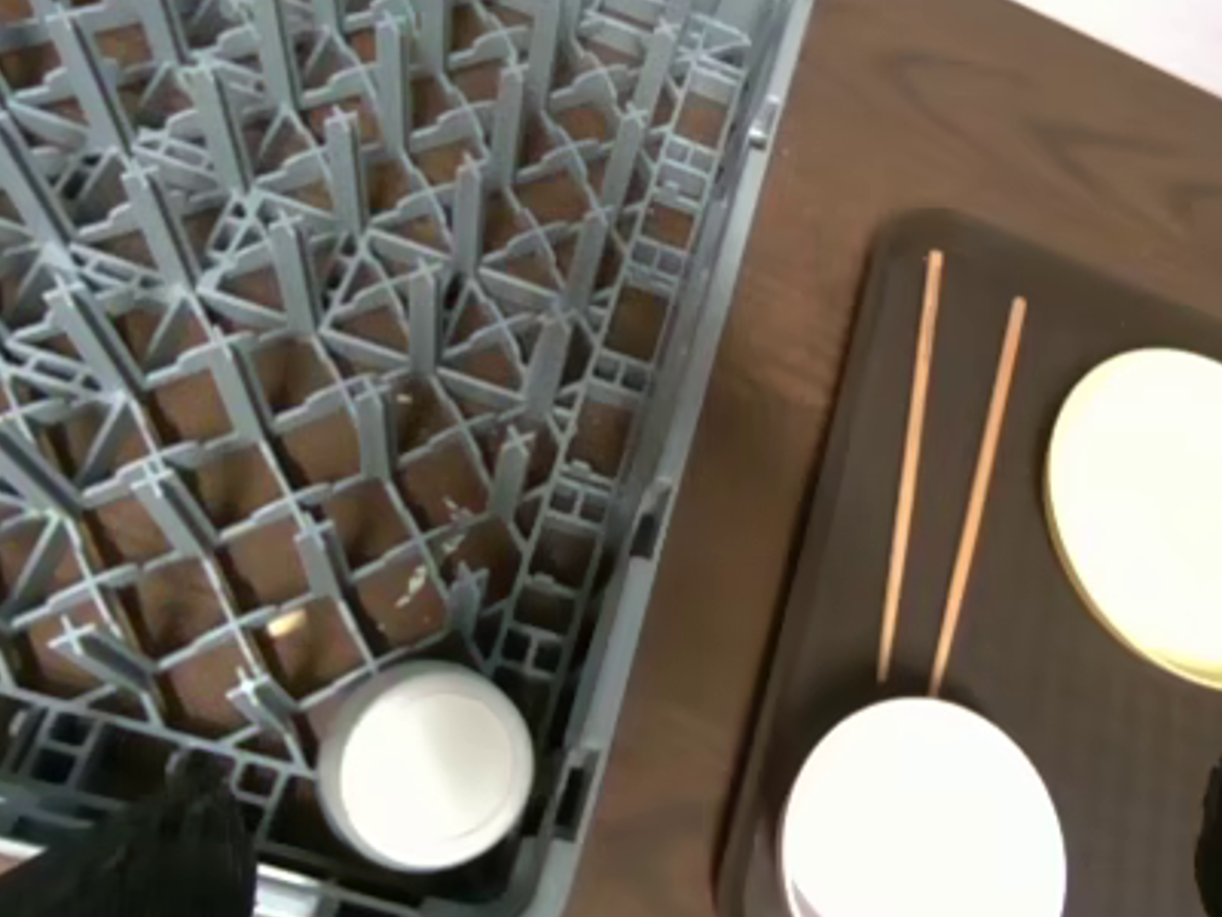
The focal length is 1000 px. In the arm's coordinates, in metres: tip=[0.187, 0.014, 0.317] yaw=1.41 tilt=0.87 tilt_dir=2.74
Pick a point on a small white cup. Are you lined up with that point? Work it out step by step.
Small white cup: pixel (429, 765)
Going straight down, the gripper lands at: (494, 849)
Error right in the image ≈ -0.022 m
Error up in the image ≈ 0.024 m
Image right, in the arm's axes = (cos(yaw), sin(yaw)) = (cos(1.41), sin(1.41)) = (0.160, 0.987)
Image up, in the arm's axes = (-sin(yaw), cos(yaw)) = (-0.987, 0.160)
Move = error right × image right + error up × image up = -0.022 × (0.160, 0.987) + 0.024 × (-0.987, 0.160) = (-0.027, -0.018) m
Goal = tip + move = (0.187, 0.014) + (-0.027, -0.018) = (0.160, -0.004) m
Length of the move = √((-0.027)² + (-0.018)²) = 0.032 m
Lined up (within 0.02 m)? 0.032 ≥ 0.02, so no
